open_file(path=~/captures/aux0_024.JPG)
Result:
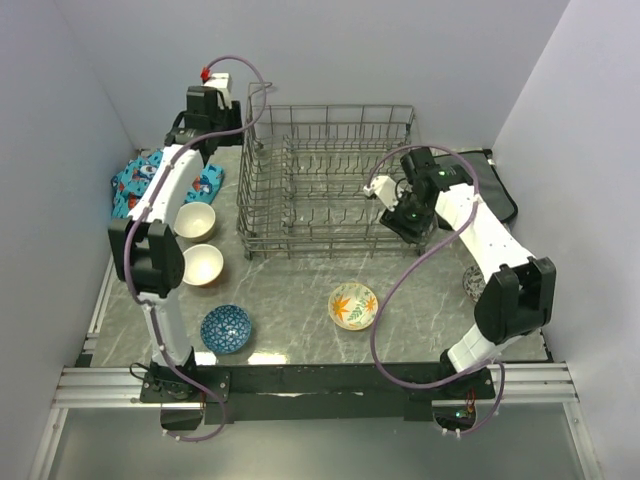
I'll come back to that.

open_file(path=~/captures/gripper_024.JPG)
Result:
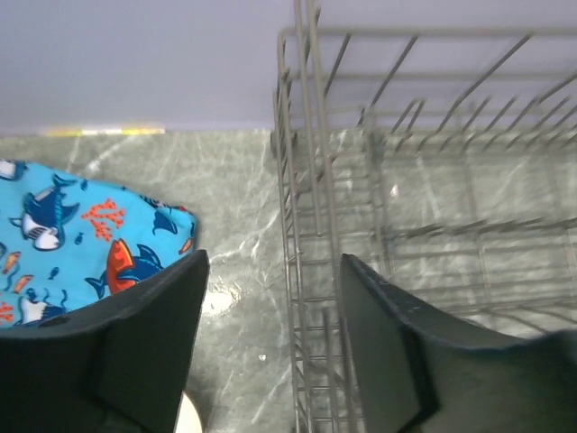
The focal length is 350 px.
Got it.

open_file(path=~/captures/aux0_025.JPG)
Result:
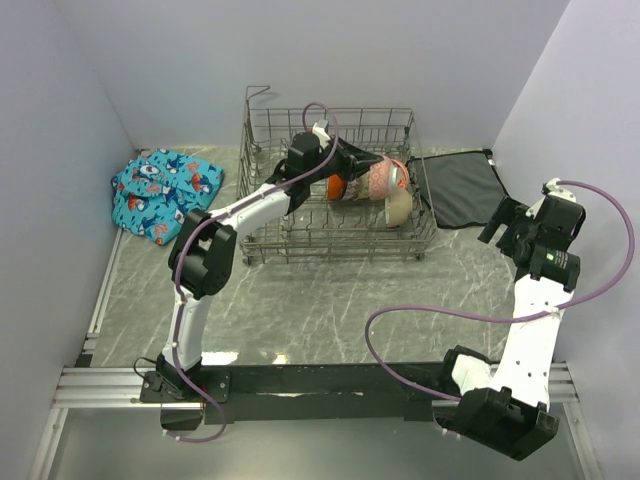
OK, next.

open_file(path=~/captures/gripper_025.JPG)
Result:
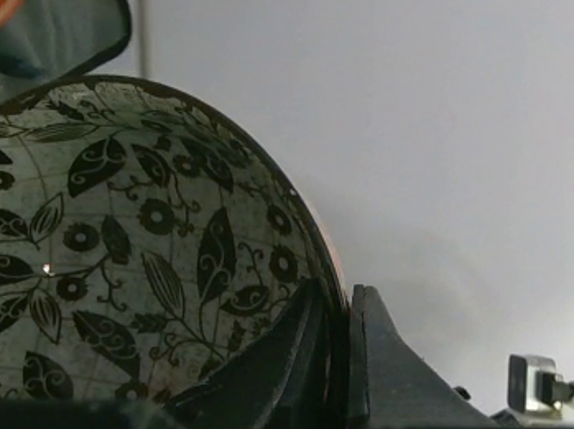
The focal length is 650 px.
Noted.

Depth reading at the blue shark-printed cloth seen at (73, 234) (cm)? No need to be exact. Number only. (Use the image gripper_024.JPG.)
36
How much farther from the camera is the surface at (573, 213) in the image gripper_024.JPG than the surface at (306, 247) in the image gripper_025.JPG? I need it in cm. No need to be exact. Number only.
31
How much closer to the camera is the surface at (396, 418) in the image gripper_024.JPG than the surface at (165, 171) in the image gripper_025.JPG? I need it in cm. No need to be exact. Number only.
10
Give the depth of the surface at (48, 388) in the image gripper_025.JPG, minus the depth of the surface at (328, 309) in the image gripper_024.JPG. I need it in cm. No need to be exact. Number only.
-22
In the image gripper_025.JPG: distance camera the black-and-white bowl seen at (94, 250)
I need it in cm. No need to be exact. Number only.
19
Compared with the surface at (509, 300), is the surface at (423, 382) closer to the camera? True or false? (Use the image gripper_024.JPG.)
true
